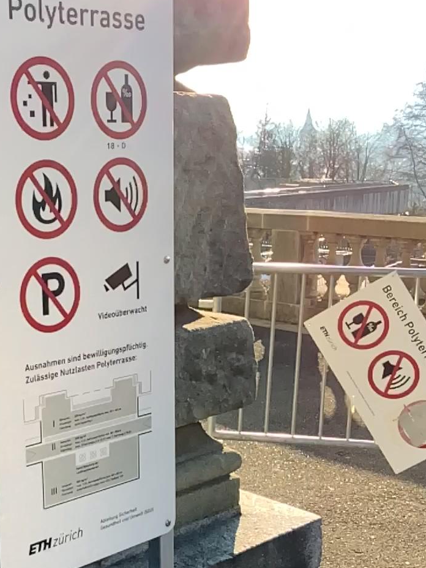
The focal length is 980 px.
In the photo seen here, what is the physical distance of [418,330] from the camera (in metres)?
4.43

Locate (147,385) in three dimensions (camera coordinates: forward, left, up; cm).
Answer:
(186, 12, -19)

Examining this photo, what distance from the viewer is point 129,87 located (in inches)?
68.6

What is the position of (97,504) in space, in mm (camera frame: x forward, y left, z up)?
(1782, 214, -410)

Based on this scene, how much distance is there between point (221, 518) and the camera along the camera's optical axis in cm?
229

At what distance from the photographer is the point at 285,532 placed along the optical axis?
2.31 metres

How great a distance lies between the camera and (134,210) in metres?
1.79

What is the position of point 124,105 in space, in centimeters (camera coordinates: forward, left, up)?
(174, 16, 31)

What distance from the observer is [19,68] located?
5.11 feet

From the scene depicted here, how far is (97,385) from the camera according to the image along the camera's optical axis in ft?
5.74

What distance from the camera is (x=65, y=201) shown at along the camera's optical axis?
165cm

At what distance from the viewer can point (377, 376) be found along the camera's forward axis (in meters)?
4.45
